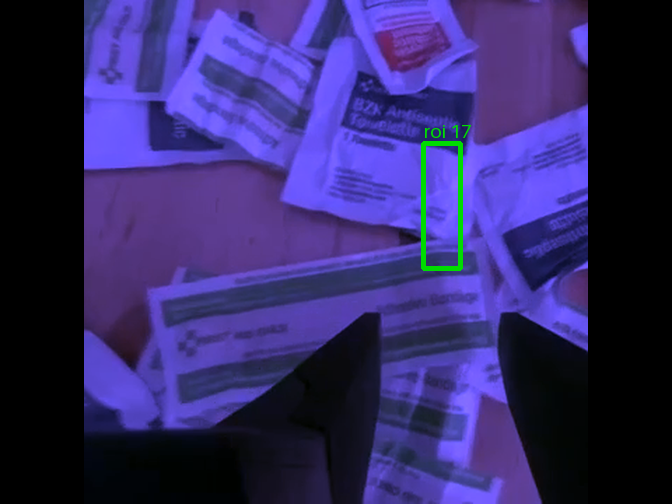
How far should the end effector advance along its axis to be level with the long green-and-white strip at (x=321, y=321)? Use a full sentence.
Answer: The forward offset of the long green-and-white strip at (x=321, y=321) from the gripper's fingertips along the gripper's axis is 0.008 m.
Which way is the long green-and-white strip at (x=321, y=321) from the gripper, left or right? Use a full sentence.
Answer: Measured against the claw, the long green-and-white strip at (x=321, y=321) lies left.
